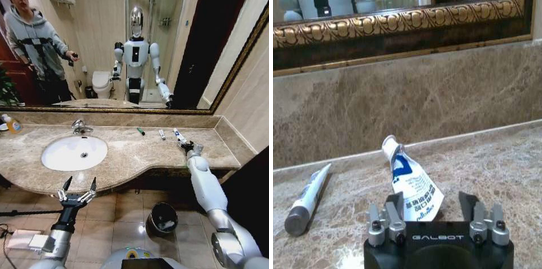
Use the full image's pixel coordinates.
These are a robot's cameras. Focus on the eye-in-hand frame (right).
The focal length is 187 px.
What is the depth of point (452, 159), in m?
0.31
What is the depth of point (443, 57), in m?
0.34
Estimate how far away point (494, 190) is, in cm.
23.6
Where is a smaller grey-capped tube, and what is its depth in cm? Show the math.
Pixel: (306, 199)
Edges: (291, 234), (323, 166)
Apparent size = √((323 − 291)² + (234 − 166)²) = 75 px
Actual size ≈ 9.5 cm
Depth = focal length × actual size ÷ apparent size = 187 × 9.5 ÷ 75 = 23.7 cm
